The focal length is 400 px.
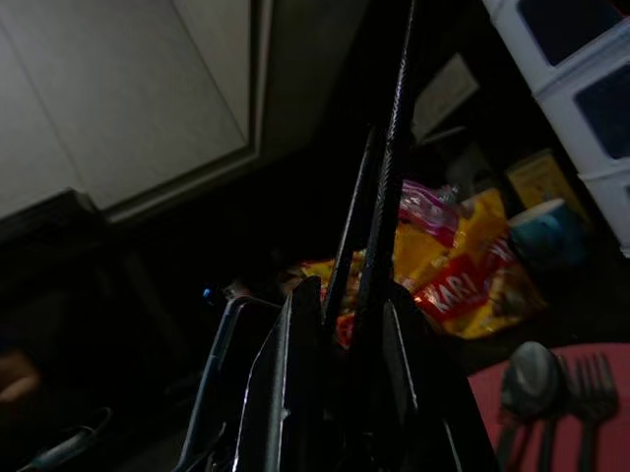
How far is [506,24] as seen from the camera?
16.30 inches

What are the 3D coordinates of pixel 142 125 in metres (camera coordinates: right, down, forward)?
(-0.536, -0.315, 1.246)

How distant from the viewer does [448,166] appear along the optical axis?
65.2cm

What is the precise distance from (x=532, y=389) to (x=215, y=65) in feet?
4.027

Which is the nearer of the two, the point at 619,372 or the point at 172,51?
the point at 619,372

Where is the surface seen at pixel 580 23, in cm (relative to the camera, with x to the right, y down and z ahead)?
(24.9, -18.7, 36.7)

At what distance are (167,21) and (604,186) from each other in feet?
4.555

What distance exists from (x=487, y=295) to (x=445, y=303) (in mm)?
49

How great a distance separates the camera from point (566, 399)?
0.859 feet

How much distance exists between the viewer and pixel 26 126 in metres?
1.173

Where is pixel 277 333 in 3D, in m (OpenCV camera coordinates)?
(-0.007, 0.022, 0.081)

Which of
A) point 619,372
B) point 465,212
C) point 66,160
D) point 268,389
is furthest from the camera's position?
point 66,160

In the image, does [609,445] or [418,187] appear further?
[418,187]

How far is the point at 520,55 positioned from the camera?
418 mm

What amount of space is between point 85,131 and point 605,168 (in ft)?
4.261

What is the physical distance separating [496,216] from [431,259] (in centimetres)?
9.5

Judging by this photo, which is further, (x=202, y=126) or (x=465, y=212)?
(x=202, y=126)

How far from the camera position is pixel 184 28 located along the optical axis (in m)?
1.347

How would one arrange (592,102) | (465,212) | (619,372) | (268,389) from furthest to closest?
(465,212), (592,102), (619,372), (268,389)

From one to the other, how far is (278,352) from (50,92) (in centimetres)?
144.5

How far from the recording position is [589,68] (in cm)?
36.0

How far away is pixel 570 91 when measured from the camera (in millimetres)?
382

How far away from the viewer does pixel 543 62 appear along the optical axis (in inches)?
15.41
